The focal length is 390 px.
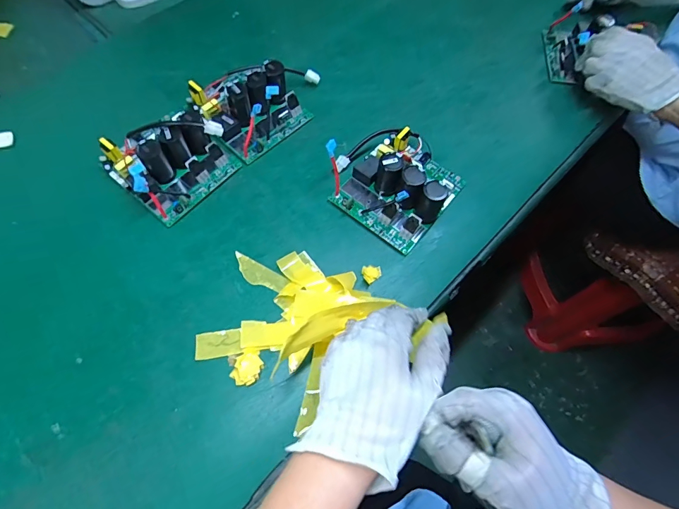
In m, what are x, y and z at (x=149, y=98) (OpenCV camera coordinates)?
(-0.270, -0.222, 0.561)

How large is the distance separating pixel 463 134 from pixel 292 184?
250mm

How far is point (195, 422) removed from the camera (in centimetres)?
38.7

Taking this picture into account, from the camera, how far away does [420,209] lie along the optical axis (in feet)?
1.544

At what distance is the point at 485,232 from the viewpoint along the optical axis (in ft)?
1.607

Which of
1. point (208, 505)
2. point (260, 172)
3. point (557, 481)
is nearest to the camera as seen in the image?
point (557, 481)

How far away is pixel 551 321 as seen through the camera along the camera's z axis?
1.102 meters

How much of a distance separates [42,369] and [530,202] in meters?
0.588

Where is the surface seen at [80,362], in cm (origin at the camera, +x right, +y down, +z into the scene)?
(-26.9, 11.1, 40.9)

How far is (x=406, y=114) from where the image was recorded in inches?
22.37

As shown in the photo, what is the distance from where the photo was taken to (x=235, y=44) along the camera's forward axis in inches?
24.41

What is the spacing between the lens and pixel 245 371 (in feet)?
1.297

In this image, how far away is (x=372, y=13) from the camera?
2.241ft

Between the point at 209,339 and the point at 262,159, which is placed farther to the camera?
the point at 262,159

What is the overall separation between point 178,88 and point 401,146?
336 millimetres

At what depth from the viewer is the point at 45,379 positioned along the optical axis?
402 millimetres

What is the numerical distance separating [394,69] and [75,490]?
2.162 ft

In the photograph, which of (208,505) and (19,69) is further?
(19,69)

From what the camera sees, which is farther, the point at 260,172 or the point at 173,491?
the point at 260,172

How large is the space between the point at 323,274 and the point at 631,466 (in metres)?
1.122

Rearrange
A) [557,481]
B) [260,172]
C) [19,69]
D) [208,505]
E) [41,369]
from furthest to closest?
[19,69]
[260,172]
[41,369]
[208,505]
[557,481]

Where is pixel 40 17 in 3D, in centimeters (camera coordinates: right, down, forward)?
(-48.3, -38.3, 63.8)

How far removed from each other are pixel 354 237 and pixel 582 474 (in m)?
0.311
